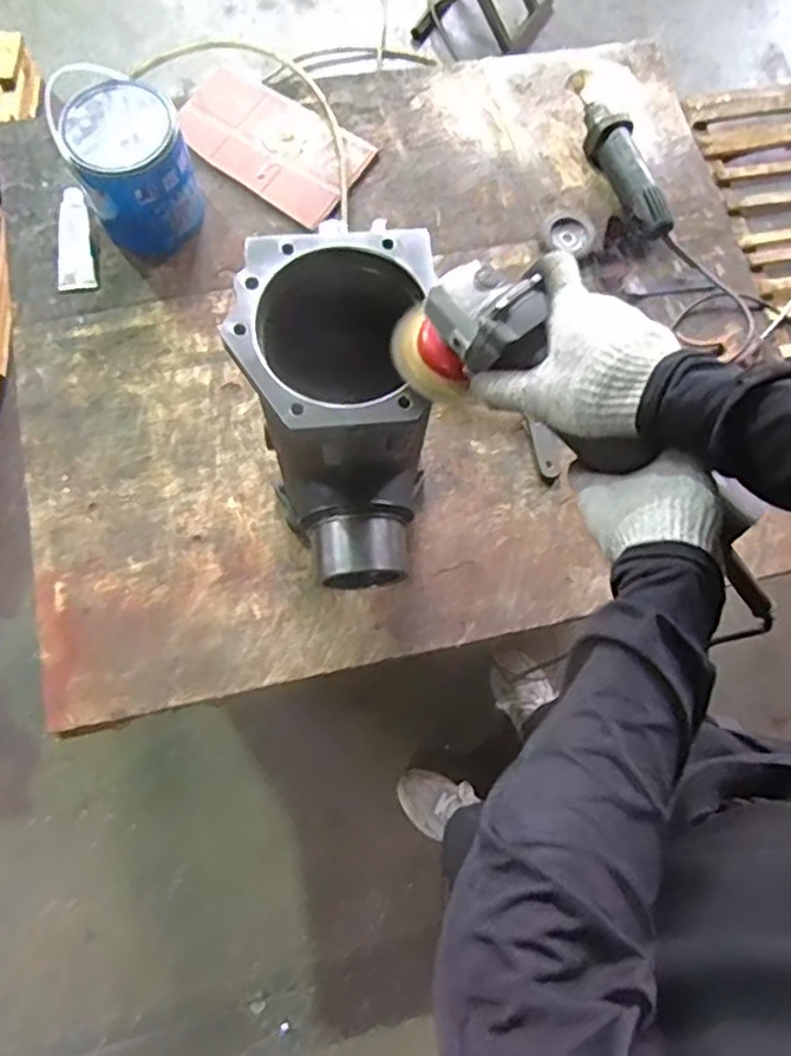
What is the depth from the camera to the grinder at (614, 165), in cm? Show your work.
Edges: (580, 70), (653, 240)
True span across the line of sight ≈ 28.0 cm
Span in pixels = sqrt((653 - 580)^2 + (240 - 70)^2) = 185 px
Focal length ≈ 720 px
Distance = focal length * true span / span in pixels = 720 * 28.0 / 185 = 109.0 cm
